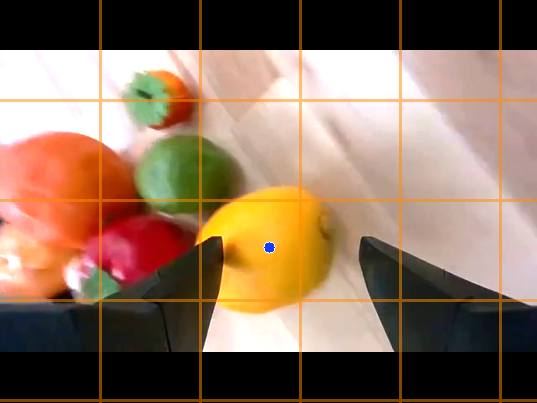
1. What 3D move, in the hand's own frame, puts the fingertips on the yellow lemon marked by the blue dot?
1.1 centimeters to the left / 0.0 centimeters up / 0.2 centimeters forward
